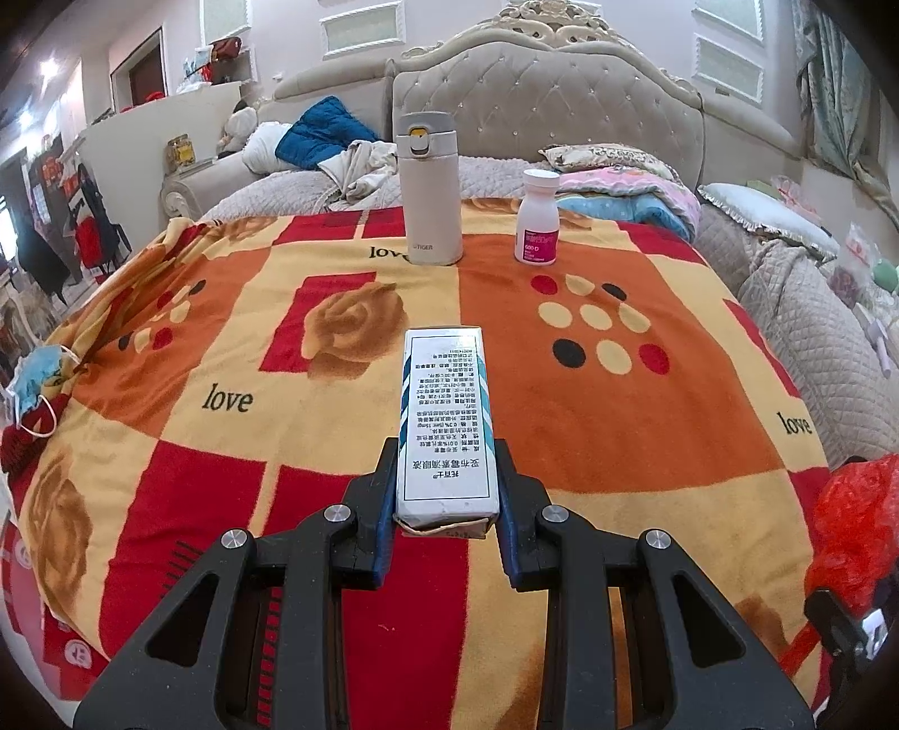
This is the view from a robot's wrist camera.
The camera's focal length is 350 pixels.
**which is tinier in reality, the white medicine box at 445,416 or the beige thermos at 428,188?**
the white medicine box

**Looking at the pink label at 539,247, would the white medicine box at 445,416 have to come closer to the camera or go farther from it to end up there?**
farther

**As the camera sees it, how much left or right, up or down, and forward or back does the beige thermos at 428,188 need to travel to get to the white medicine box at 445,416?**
right: 1.6 centimeters, down: 19.7 centimeters and back: 21.5 centimeters

